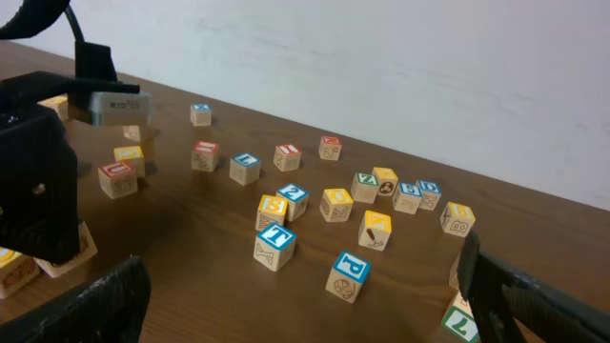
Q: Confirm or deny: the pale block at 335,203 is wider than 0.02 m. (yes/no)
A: yes
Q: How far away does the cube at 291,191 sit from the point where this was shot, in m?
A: About 0.373 m.
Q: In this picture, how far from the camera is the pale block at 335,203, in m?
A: I'd say 0.375 m.
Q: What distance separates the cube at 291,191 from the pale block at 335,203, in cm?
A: They're about 5.6 cm apart.
